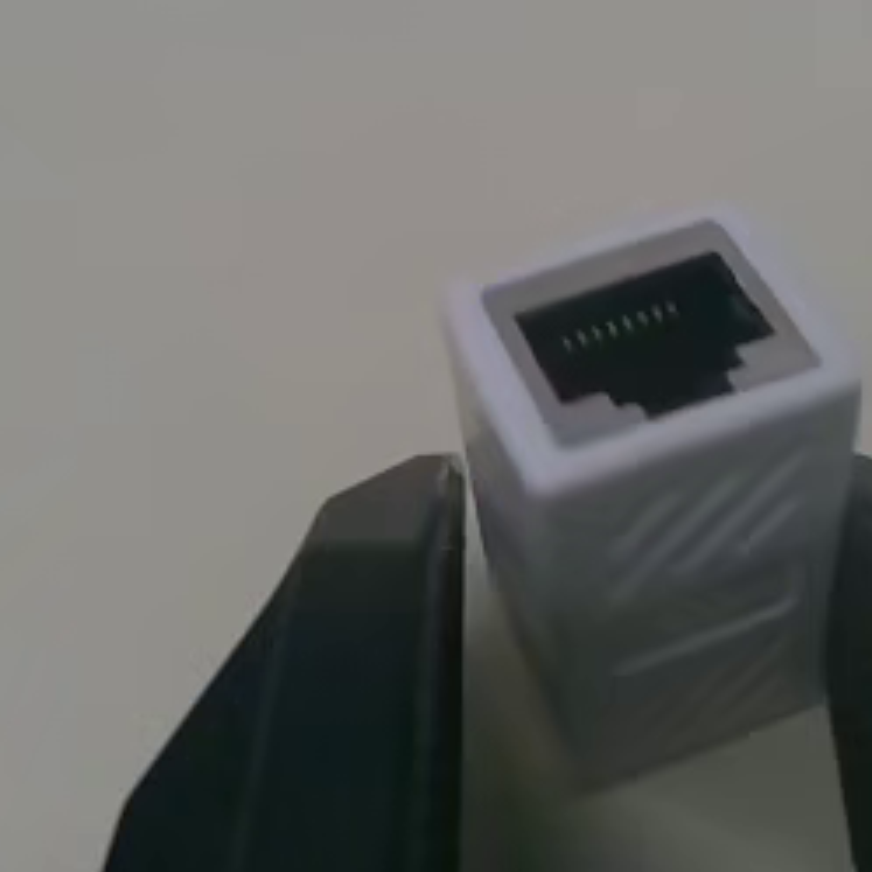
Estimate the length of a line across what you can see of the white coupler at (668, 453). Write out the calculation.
Actual span ≈ 3.4 cm
Edges: (606, 249), (752, 728)
Span in pixels = √((752 - 606)² + (728 - 249)²) = 501 px
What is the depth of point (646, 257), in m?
0.088
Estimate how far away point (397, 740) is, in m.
0.067
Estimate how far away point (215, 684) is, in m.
0.072
